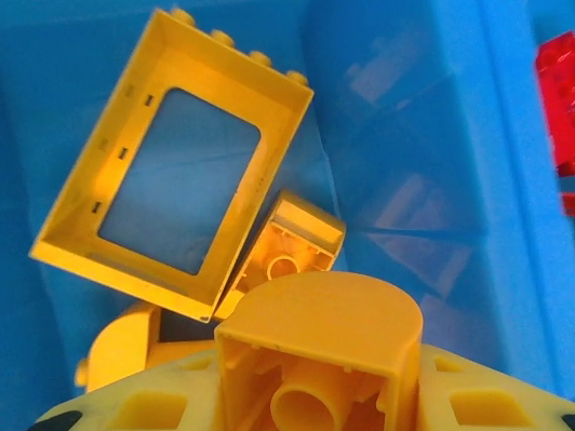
Not the pixel distance, the real one: how far is pixel (111, 310) from pixel (508, 211)? Answer in mm. A rough figure will do.
Answer:
~158mm
Not the pixel distance, the real one: how far is pixel (366, 120) from pixel (158, 5)? Answer in mm. A rough figure will do.
Answer:
~108mm
Not the pixel distance, the real one: how far is pixel (175, 271) from pixel (431, 162)? Answer in mm. A rough figure will do.
Answer:
~121mm
Does pixel (366, 120) appear deeper in the image than pixel (158, 5)? Return a boolean.
Answer:
False
how far away is pixel (508, 211) from the camera in this shot
Answer in mm. A rough figure will do.
Answer:
~89mm
Which is the more distant of pixel (431, 162) and pixel (350, 128)?
Answer:
Pixel (350, 128)
